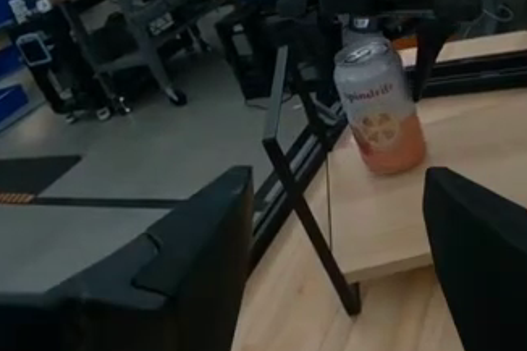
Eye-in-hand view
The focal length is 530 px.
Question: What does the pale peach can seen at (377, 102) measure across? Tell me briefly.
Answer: Close to 5.9 centimetres.

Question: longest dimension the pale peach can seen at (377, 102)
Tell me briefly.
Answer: close to 13.0 centimetres

